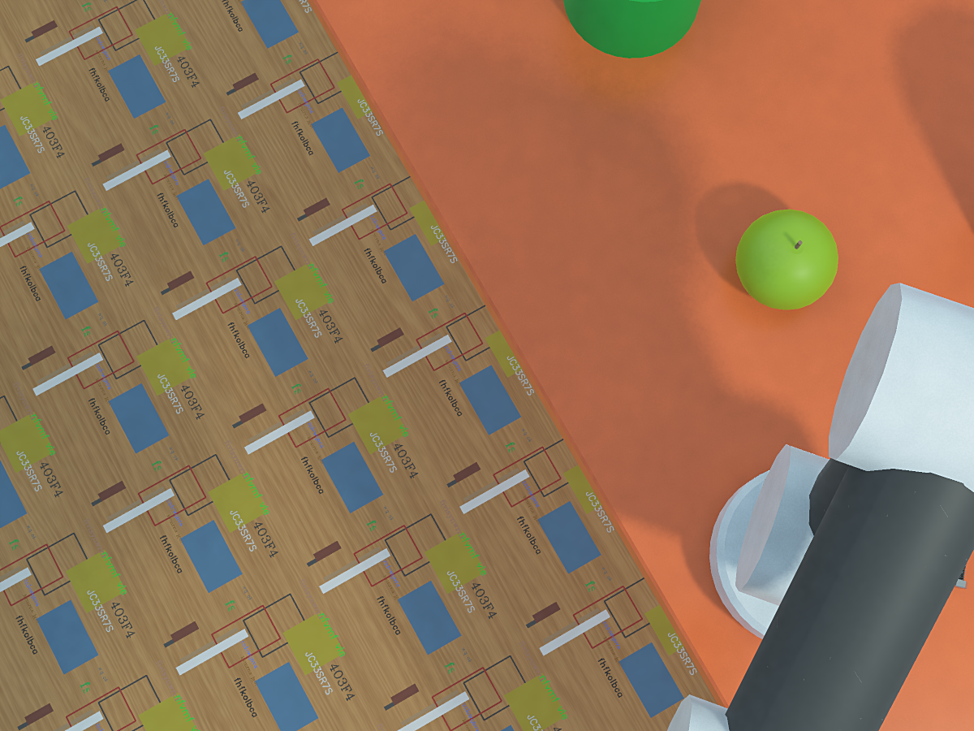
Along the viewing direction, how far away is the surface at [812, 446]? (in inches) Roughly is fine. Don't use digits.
thirty-four inches
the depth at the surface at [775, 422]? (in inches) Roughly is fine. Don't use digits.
thirty-five inches
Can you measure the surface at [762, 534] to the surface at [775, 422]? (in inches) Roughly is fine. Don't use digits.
six inches
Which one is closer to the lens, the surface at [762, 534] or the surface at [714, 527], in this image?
the surface at [762, 534]
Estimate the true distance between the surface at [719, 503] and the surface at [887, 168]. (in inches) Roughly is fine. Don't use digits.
ten inches
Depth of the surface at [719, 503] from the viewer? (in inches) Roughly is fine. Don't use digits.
thirty-four inches
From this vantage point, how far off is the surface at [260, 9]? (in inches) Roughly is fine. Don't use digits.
sixty-three inches
